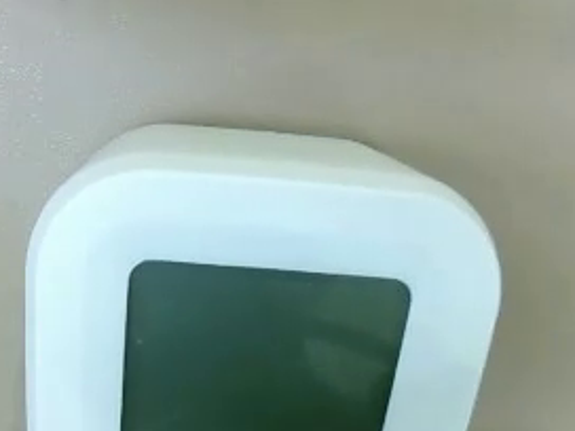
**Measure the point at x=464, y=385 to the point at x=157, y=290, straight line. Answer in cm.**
5.2 centimeters.

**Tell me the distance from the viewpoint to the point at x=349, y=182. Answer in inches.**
4.4 inches.

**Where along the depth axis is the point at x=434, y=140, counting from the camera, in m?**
0.153 meters.

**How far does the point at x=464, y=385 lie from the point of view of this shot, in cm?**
12.1 centimeters.

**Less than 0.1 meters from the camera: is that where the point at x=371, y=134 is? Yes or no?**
No.

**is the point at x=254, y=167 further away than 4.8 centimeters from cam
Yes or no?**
Yes.

